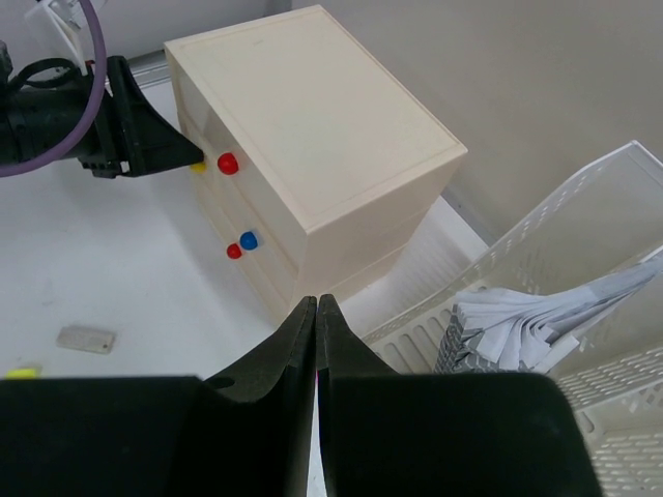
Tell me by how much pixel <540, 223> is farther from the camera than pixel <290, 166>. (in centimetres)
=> Approximately 10.2 cm
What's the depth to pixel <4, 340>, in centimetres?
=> Approximately 43.5 cm
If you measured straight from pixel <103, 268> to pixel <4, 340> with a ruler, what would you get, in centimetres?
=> Approximately 12.0 cm
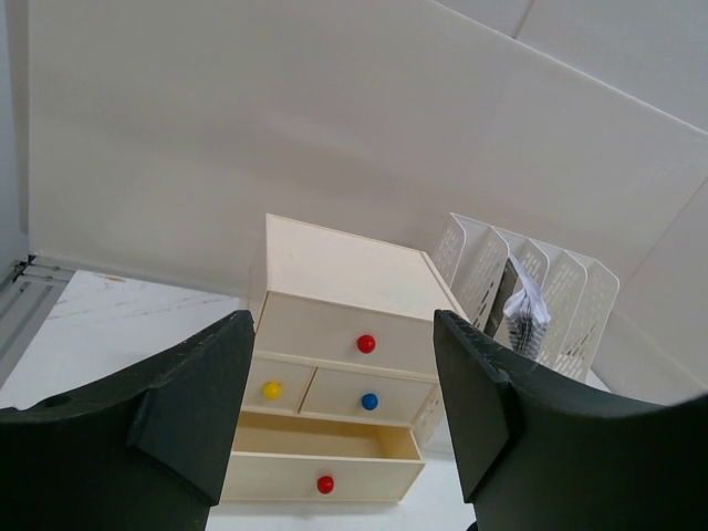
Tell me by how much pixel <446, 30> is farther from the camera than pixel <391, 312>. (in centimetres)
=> Approximately 19.9 cm
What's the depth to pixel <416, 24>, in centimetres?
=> Approximately 62.5 cm
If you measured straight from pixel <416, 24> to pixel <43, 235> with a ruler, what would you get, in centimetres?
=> Approximately 66.2 cm
